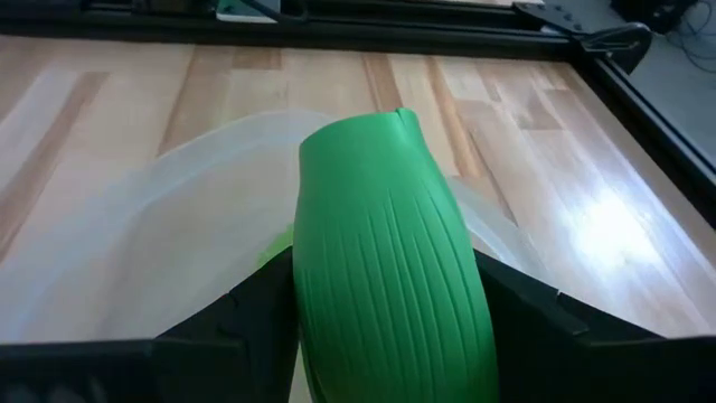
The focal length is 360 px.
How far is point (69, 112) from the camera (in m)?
0.234
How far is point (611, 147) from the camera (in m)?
0.275
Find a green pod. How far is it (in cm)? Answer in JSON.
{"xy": [398, 343], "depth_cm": 6.9}
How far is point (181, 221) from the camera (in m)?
0.192
